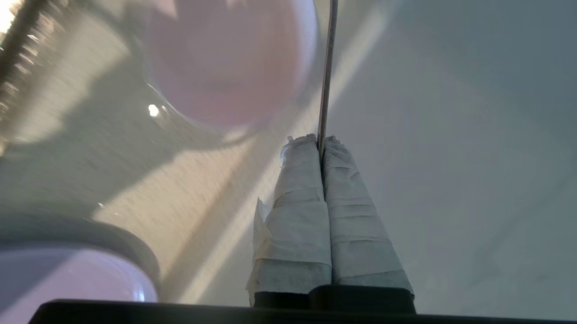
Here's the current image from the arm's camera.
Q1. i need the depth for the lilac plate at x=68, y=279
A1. Around 23.9 centimeters.

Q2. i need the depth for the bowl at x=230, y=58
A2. Around 24.1 centimeters.

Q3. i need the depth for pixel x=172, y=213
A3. Around 26.8 centimeters.

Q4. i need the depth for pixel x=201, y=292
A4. Around 29.6 centimeters.

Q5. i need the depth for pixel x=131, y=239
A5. Around 25.5 centimeters.

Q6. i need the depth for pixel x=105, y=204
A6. Around 23.3 centimeters.

